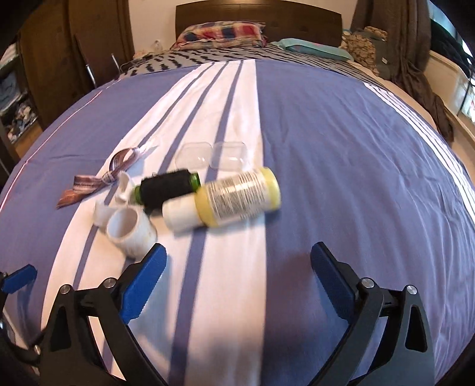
**Question:** Give the true size of the yellow bottle along its longest axis. Reply in plain English.
**Answer:** Tip to tip, the yellow bottle measures about 0.082 m.

**Question:** What would you say the width of the yellow bottle is? Reply in plain English.
**Answer:** The width of the yellow bottle is 0.030 m.

